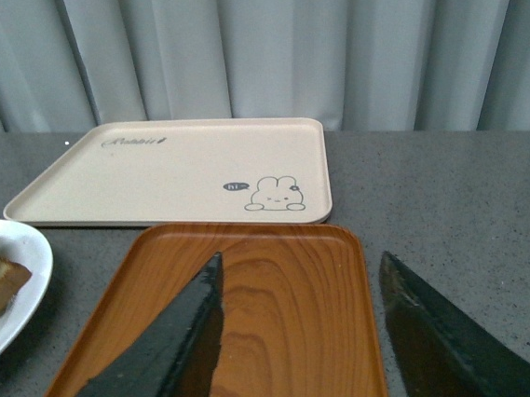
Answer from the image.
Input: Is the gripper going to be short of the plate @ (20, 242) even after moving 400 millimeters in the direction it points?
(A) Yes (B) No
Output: B
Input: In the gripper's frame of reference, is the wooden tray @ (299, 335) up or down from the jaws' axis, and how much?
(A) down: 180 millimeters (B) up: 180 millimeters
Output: A
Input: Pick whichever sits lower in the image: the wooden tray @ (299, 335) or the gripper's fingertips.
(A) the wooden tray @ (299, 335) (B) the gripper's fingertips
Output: A
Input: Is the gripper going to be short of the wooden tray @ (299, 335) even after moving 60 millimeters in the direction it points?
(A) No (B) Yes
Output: B
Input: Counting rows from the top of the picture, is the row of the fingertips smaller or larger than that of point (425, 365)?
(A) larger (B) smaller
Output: B
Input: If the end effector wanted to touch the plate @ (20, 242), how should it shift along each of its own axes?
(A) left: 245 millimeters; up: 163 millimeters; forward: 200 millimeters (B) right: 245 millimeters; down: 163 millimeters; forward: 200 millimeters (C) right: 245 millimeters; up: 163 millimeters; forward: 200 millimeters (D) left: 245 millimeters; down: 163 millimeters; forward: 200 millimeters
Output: D
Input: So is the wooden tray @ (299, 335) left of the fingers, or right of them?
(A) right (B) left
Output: A
